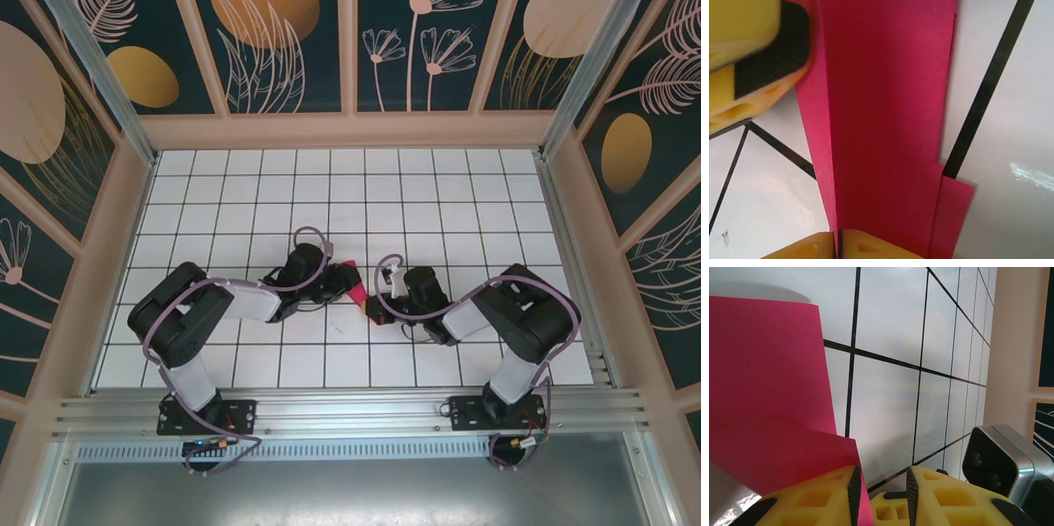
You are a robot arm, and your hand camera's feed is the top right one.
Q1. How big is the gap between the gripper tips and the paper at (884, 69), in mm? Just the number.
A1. 54

